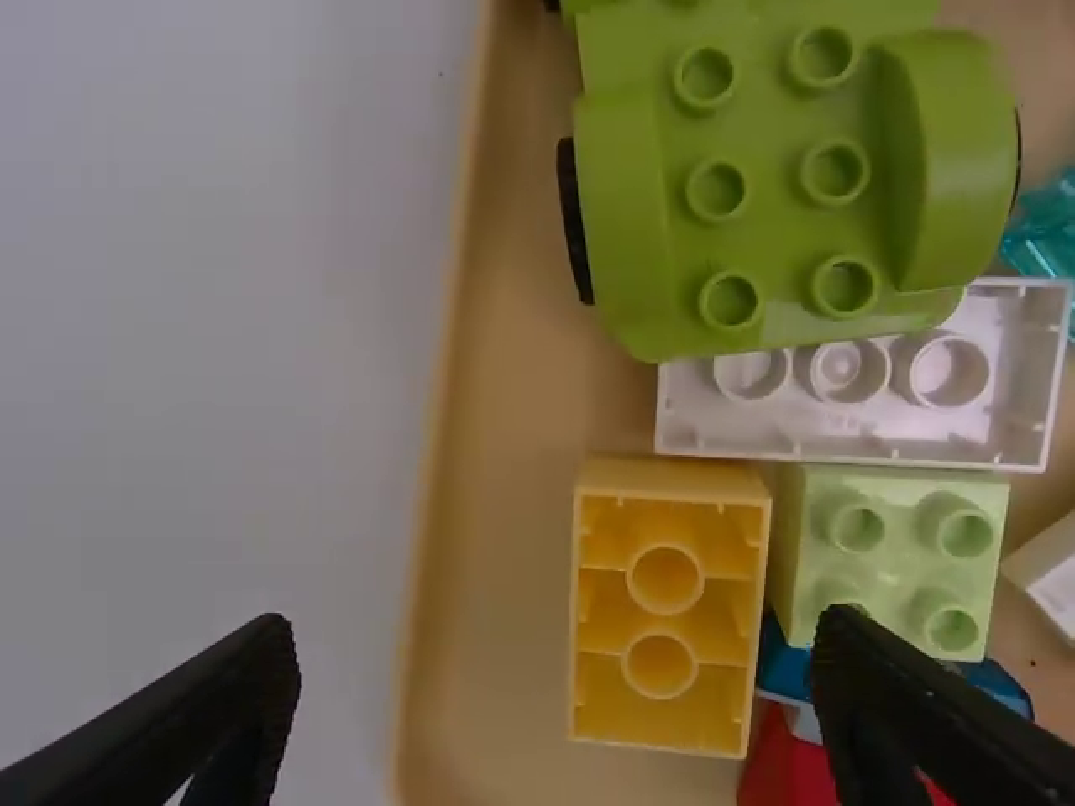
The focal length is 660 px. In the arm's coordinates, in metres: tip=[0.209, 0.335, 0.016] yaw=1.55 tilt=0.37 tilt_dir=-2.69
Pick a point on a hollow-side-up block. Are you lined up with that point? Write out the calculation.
Hollow-side-up block: pixel (664, 605)
Going straight down, the gripper lands at: (578, 582)
Gap right in the picture ≈ 0.015 m
Gap up in the picture ≈ -0.004 m
Picture right, in the arm's axes = (cos(yaw), sin(yaw)) = (cos(1.55), sin(1.55)) = (0.021, 1.000)
Picture up, in the arm's axes = (-sin(yaw), cos(yaw)) = (-1.000, 0.021)
Move = gap right × picture right + gap up × picture up = 0.015 × (0.021, 1.000) + (-0.004) × (-1.000, 0.021) = (0.004, 0.015) m
Target = tip + move = (0.209, 0.335) + (0.004, 0.015) = (0.213, 0.350) m
Distance to move = √(0.004² + 0.015²) = 0.016 m
Lined up (within 0.02 m)? 0.016 < 0.02, so yes
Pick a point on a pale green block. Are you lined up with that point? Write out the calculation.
Pale green block: pixel (894, 561)
Going straight down, the gripper lands at: (578, 582)
Gap right in the picture ≈ 0.056 m
Gap up in the picture ≈ 0.004 m
Picture right, in the arm's axes = (cos(yaw), sin(yaw)) = (cos(1.55), sin(1.55)) = (0.021, 1.000)
Picture up, in the arm's axes = (-sin(yaw), cos(yaw)) = (-1.000, 0.021)
Move = gap right × picture right + gap up × picture up = 0.056 × (0.021, 1.000) + 0.004 × (-1.000, 0.021) = (-0.003, 0.056) m
Target = tip + move = (0.209, 0.335) + (-0.003, 0.056) = (0.206, 0.391) m
Distance to move = √((-0.003)² + 0.056²) = 0.056 m
Lined up (within 0.02 m)? 0.056 ≥ 0.02, so no
